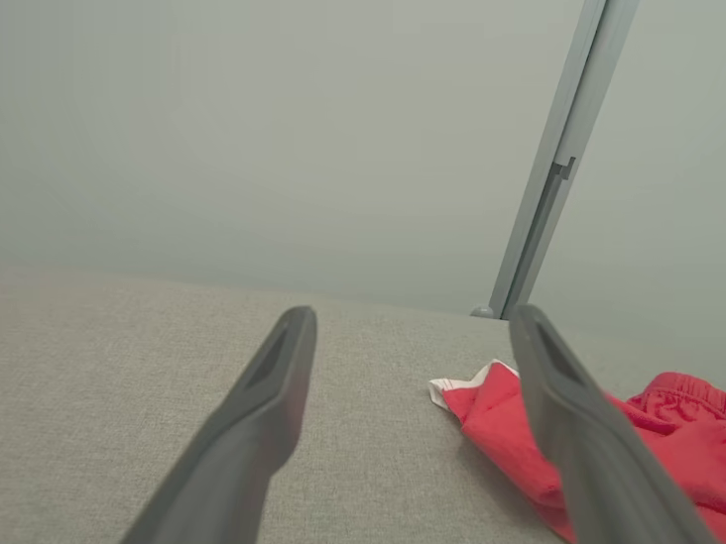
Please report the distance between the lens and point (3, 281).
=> 0.411 meters
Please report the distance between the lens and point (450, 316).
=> 0.463 meters
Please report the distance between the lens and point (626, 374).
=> 0.411 meters
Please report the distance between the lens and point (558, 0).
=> 0.597 meters
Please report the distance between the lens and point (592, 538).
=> 0.065 meters
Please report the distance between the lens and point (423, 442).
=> 0.295 meters
